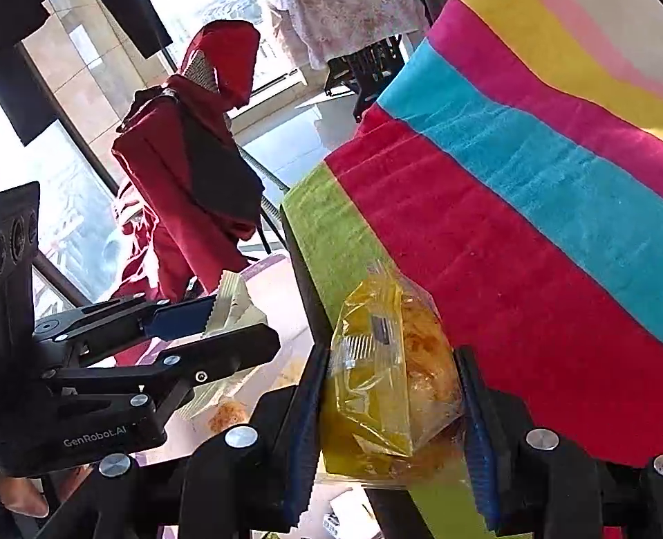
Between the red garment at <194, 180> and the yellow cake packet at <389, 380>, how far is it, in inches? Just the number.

28.4

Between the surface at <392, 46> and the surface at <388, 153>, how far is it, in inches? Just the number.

69.2

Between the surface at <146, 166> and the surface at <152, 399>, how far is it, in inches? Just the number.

24.2

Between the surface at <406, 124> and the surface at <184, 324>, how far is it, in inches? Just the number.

8.2

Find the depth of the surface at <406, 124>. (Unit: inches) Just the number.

11.9

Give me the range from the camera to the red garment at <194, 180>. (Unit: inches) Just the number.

29.1

